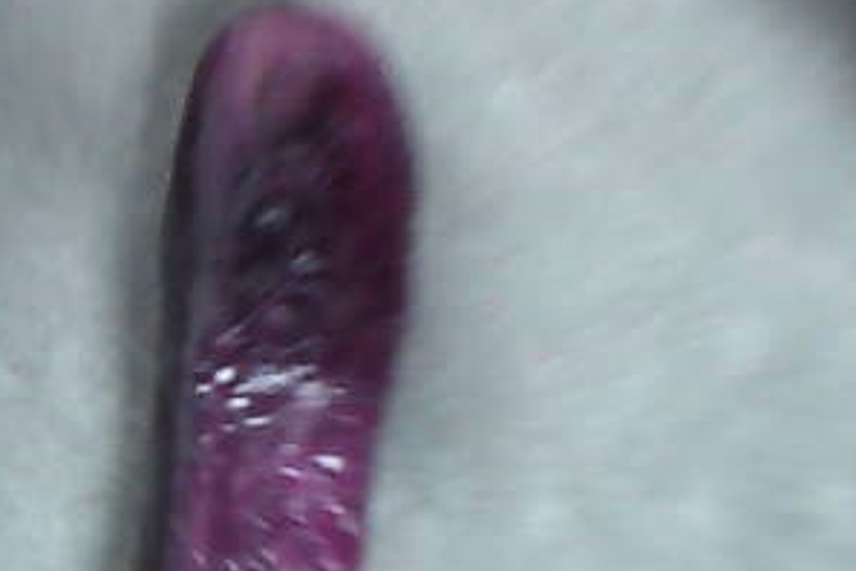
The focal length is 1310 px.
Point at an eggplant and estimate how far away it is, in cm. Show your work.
Position in the image: (286, 237)
Opposite edges: (149, 542), (358, 564)
Size in the image = sqrt((358 - 149)^2 + (564 - 542)^2) = 210 px
Real size: about 3.3 cm
Distance from the camera = focal length * real size / size in the image = 1310 * 3.3 / 210 = 20.6 cm
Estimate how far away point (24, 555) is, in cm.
23.1
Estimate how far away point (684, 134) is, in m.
0.247
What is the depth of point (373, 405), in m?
0.210
